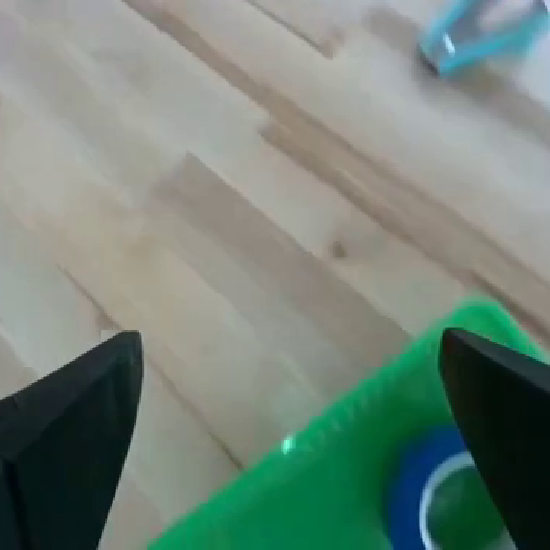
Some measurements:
Q1. Does pointing the jaws straight at the green basket at pixel (x=352, y=443) require an upward or a downward shift in the gripper camera image?
A1. Down.

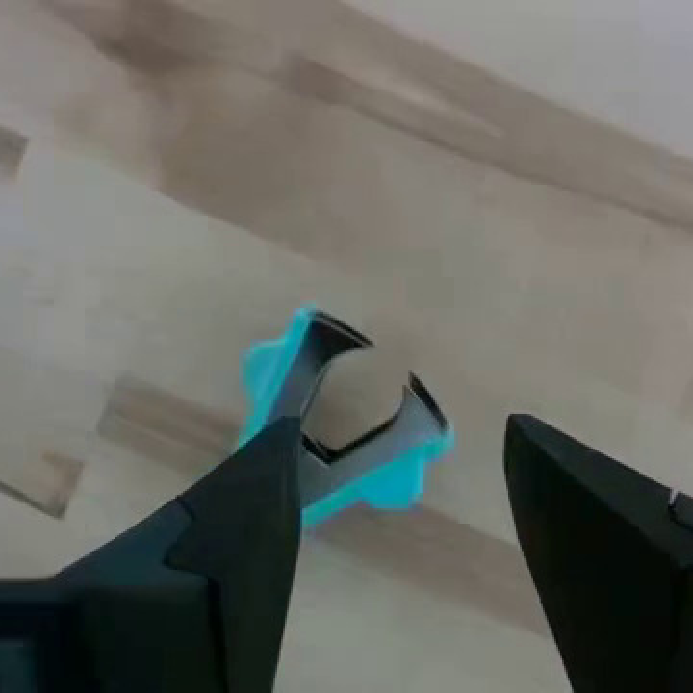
Q2. Does pointing the jaws straight at the teal stapler remover at pixel (x=376, y=455) require an upward or a downward shift in the gripper camera image?
A2. Down.

